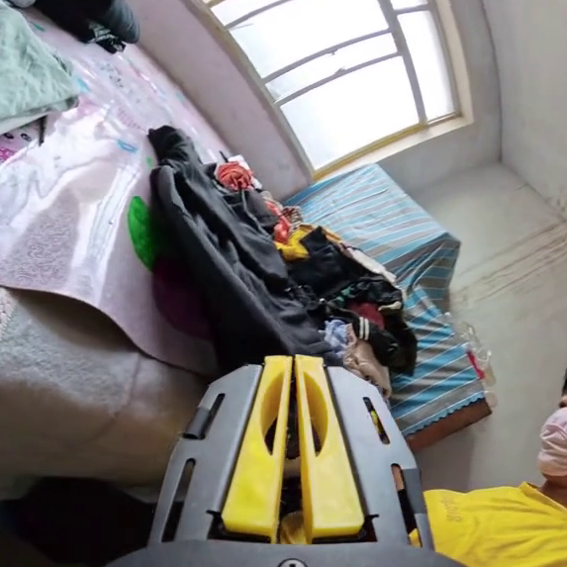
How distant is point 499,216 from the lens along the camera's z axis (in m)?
2.829

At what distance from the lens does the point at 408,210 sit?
245.6 cm

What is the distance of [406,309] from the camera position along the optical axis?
2003mm

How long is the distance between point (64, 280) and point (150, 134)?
680mm

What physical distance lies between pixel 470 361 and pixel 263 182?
2.684 m

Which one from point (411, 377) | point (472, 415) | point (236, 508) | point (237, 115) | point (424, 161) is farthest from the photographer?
point (424, 161)

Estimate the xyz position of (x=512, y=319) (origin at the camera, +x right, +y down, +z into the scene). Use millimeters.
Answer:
(2268, 194, 2226)

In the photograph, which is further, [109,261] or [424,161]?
[424,161]

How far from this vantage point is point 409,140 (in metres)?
3.102

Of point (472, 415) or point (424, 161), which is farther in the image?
point (424, 161)

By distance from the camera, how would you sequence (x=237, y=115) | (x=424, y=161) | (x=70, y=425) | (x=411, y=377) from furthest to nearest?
(x=424, y=161) > (x=237, y=115) > (x=411, y=377) > (x=70, y=425)

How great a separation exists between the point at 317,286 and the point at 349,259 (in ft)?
1.114

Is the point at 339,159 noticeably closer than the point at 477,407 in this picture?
No

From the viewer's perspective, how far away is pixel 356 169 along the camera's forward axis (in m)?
3.137

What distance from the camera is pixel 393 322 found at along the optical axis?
1.593 m

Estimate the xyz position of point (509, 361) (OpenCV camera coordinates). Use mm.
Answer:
(2129, 578, 2038)

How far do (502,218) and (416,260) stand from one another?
1800 mm

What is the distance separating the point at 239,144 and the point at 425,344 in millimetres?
2552

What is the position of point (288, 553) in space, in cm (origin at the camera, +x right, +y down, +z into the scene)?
(0.1, 5.2, 3.7)

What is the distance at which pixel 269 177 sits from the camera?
3.132m

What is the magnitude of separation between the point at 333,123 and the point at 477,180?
78.75 inches

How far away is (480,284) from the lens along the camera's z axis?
2.564m

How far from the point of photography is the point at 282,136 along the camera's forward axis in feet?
9.438
